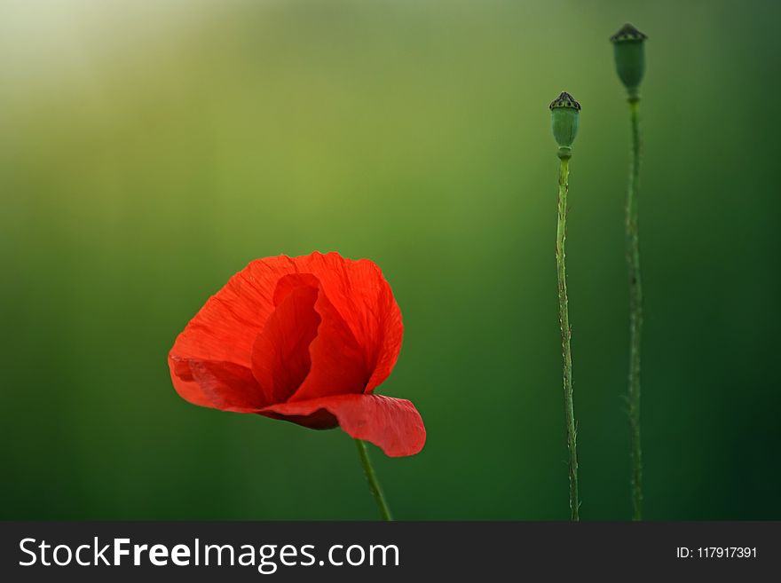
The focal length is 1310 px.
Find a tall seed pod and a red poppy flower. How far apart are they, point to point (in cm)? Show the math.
Tall seed pod: at (632, 84), depth ~ 33.7 cm
Red poppy flower: at (301, 349), depth ~ 38.4 cm
Difference in the image plane ~ 11.3 cm
Depth difference = 38.4 - 33.7 = 4.7 cm
Total distance = sqrt(difference in the image plane**2 + depth difference**2) = sqrt(11.3**2 + 4.7**2) = 12.2 cm
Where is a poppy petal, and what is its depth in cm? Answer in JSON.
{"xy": [360, 420], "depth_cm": 34.8}
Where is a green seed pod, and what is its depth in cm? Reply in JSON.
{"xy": [629, 57], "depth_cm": 34.1}
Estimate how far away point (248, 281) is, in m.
0.389
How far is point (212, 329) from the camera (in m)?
0.389
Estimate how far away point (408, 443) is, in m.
0.357
